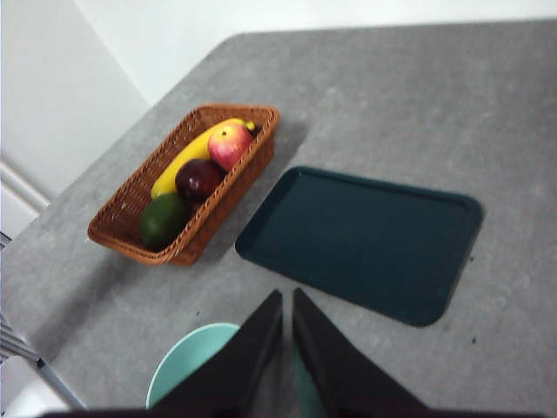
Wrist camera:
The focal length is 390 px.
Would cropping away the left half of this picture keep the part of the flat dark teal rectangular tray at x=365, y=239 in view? yes
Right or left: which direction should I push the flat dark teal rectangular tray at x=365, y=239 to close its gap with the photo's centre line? left
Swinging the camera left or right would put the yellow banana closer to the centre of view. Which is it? left
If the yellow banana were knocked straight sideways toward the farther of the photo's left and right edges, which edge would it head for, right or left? right
